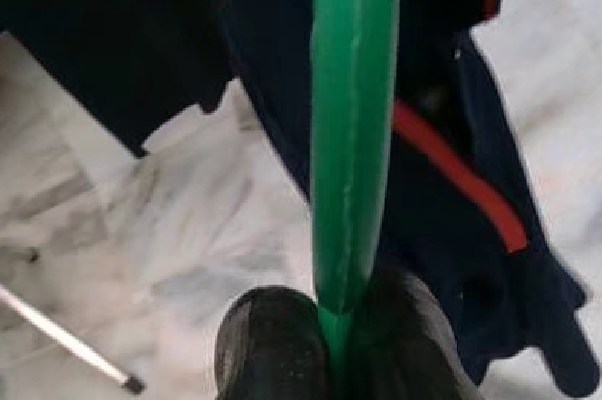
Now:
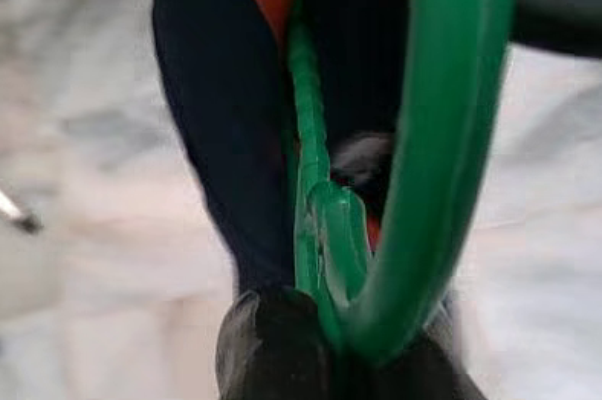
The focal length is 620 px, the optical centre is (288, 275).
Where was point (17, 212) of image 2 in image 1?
[123, 376]
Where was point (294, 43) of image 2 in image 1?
moved
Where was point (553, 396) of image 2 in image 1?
out of view
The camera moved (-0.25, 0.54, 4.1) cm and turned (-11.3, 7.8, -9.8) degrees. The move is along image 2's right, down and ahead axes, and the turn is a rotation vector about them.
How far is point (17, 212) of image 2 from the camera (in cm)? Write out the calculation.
In image 1: (123, 376)
Lens distortion: small
Without the rotation = (123, 376) rotated by (11.3, -7.8, 9.8) degrees = (26, 217)
Parallax in x = 26 − 17 = 9 px, too small to triangulate
Depth ≈ 95.9 cm
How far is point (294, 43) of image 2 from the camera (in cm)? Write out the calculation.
In image 1: it moved, so can't triangulate
Depth ≈ 12.8 cm
